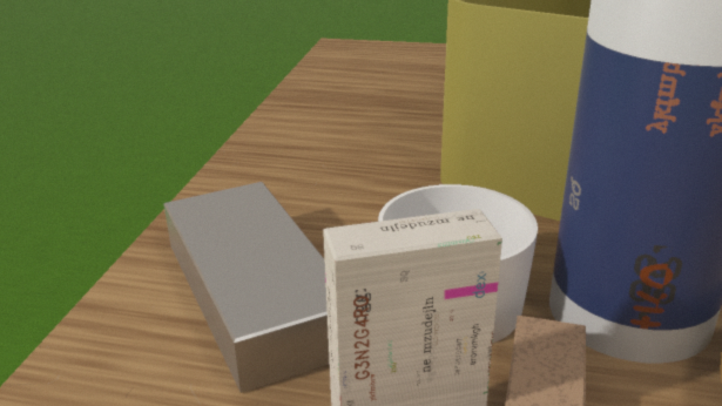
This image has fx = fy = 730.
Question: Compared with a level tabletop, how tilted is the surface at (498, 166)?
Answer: Approx. 90 degrees.

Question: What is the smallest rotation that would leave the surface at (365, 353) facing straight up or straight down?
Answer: Approx. 90 degrees.

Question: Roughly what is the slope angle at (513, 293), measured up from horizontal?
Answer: Approx. 86 degrees.

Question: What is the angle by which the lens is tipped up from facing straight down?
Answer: Approx. 61 degrees.

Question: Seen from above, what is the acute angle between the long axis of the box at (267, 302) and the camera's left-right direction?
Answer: Approx. 64 degrees.

